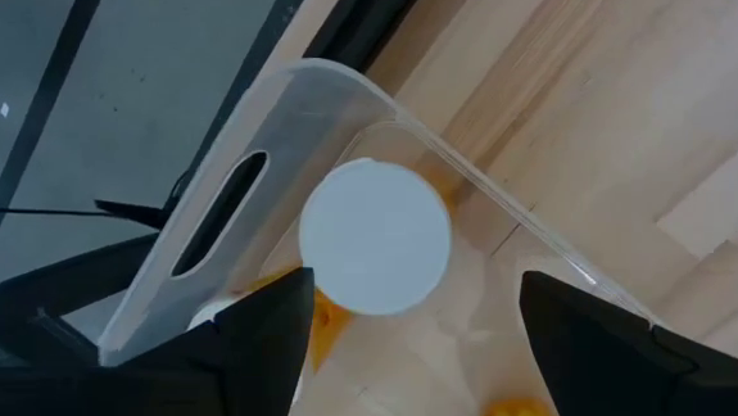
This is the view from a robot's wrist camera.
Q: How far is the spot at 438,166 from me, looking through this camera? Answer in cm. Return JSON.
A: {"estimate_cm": 18}
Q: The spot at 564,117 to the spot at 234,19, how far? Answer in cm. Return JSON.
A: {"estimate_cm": 108}
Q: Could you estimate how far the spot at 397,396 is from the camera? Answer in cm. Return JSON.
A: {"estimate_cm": 20}
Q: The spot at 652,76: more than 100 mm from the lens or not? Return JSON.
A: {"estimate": true}
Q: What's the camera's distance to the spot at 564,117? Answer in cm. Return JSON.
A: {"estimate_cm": 16}
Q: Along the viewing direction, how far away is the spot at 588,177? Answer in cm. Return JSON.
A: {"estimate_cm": 16}
